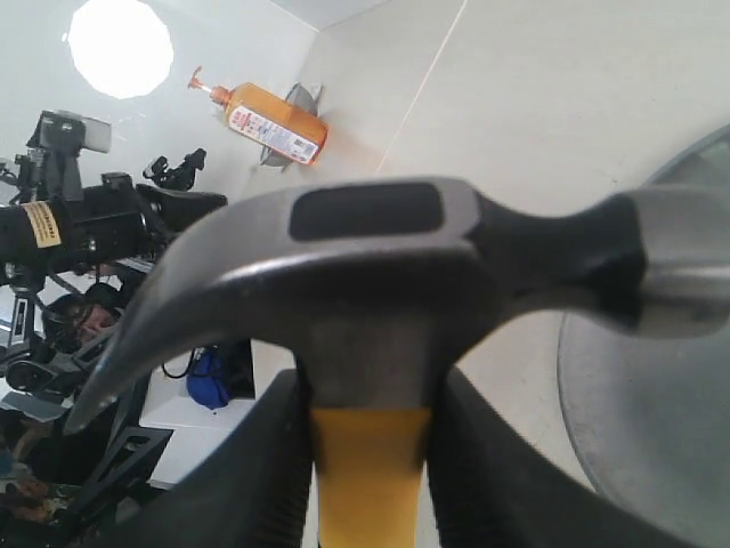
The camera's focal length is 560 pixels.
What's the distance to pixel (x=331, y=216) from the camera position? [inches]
3.0 in
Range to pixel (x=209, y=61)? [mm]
1759 mm
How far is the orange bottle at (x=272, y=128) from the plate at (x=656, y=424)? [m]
0.962 m
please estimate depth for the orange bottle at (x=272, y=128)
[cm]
110.8 cm
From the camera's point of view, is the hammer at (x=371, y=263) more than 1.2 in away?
yes
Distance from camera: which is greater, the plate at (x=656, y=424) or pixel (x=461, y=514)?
the plate at (x=656, y=424)
